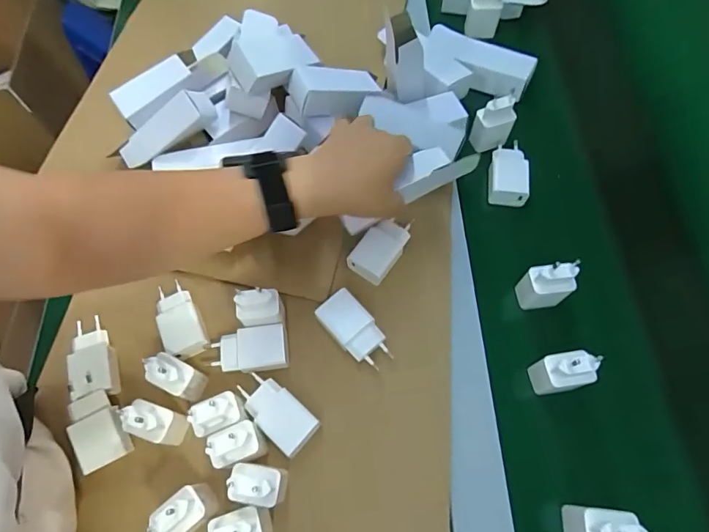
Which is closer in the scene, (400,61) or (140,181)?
(140,181)

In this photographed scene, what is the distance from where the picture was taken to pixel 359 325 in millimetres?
417

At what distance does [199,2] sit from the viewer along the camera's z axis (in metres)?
0.709

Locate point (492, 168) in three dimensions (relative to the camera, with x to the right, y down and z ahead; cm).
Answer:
(15.5, -11.1, 51.6)

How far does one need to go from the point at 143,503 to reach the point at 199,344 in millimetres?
143

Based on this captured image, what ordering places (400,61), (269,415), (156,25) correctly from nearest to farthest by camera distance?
(269,415) < (400,61) < (156,25)

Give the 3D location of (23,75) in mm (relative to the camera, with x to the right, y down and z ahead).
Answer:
(-936, -537, 1215)

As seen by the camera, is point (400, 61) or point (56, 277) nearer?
point (56, 277)

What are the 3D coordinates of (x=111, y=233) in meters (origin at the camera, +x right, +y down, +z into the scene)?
(-0.166, -0.022, 0.296)

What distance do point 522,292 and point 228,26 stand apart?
1.518 feet

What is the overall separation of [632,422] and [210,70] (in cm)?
64.1

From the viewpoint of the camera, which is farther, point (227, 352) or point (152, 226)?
point (227, 352)

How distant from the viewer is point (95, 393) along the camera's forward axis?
392 mm

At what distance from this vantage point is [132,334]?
0.463 metres

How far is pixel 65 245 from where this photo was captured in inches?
11.04

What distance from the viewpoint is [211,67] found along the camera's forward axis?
51.6cm

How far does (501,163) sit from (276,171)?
294 mm

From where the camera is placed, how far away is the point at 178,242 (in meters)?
0.319

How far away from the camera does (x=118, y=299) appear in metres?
0.473

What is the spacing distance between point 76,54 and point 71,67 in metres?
0.060

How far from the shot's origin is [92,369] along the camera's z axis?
404 mm

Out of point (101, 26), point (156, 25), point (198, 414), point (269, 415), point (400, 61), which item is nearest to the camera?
point (198, 414)

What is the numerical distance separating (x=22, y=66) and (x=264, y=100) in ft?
3.847
